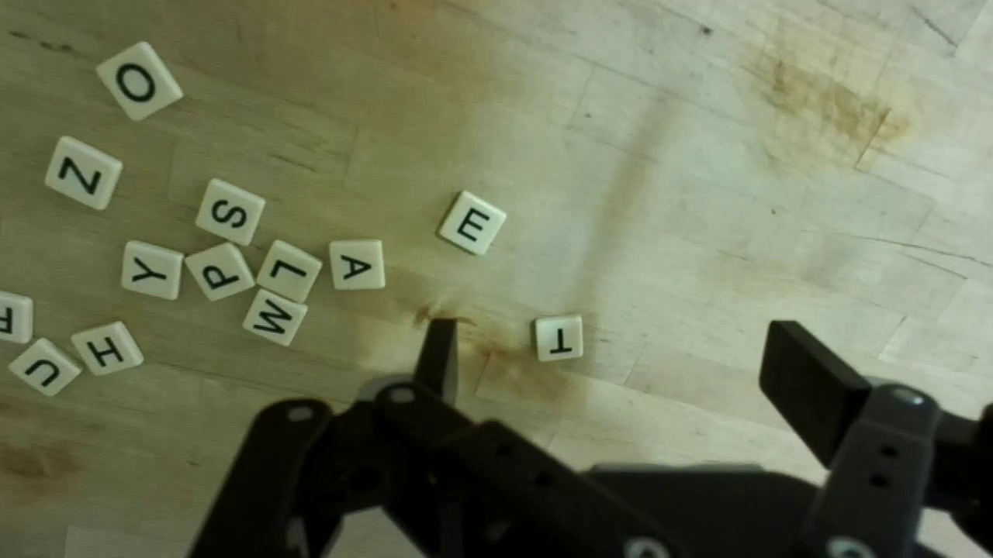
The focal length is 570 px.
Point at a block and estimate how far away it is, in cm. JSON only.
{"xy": [136, 76], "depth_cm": 17.9}
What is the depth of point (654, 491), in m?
0.090
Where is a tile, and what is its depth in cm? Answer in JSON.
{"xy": [229, 215], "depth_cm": 19.9}
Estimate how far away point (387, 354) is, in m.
0.232
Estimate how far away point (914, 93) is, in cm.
20.5
